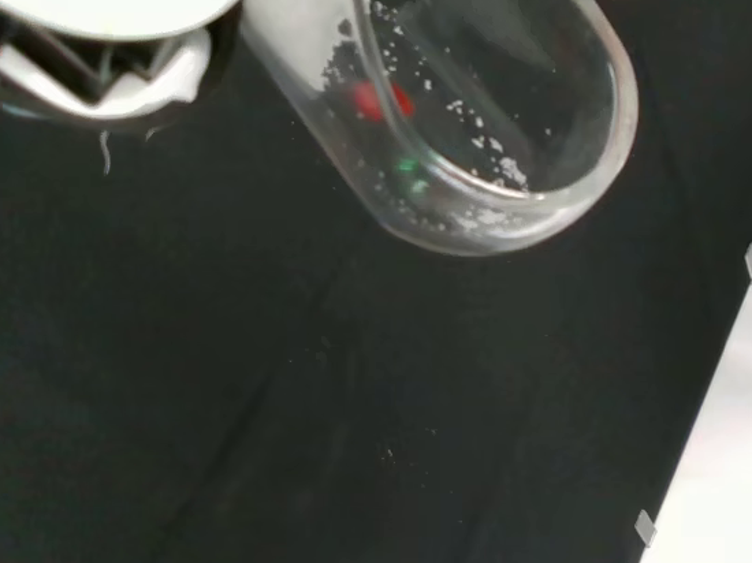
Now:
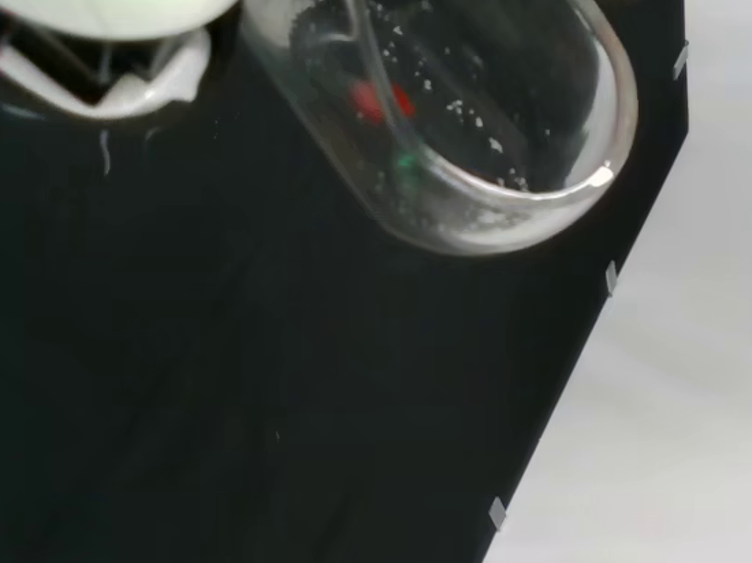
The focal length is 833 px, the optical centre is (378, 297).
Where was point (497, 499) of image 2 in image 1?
[643, 513]
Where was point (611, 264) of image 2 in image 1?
[751, 247]
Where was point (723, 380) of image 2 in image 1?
out of view
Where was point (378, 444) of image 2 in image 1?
[501, 457]
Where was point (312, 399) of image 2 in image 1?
[423, 411]
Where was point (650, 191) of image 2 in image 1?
out of view
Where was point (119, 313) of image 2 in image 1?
[206, 329]
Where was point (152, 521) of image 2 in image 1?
[261, 547]
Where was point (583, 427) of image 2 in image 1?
[734, 427]
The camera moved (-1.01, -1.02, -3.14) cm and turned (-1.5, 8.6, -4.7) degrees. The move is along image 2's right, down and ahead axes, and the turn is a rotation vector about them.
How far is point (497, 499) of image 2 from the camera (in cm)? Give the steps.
Match in image 1: (643, 513)
Lens distortion: small
Without the rotation = (643, 513) rotated by (1.5, -8.6, 4.7) degrees = (493, 498)
Disparity in x = 493 - 497 = -4 px, too small to triangulate
Depth by eye ≈ 76.4 cm
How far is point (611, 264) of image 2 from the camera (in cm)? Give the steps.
Match in image 1: (751, 247)
Lens distortion: small
Without the rotation = (751, 247) rotated by (1.5, -8.6, 4.7) degrees = (613, 253)
Disparity in y = 253 - 264 = -11 px
Pixels from centre = 253 - 297 = -44 px
Depth = (focal length × move down - pixels from centre × move ahead) / disparity = (833 × (-1.02) - (-44) × (-3.14)) / (-11) = (-849.66 - 138.16) / (-11) = -987.82 / (-11) = 89.8 cm
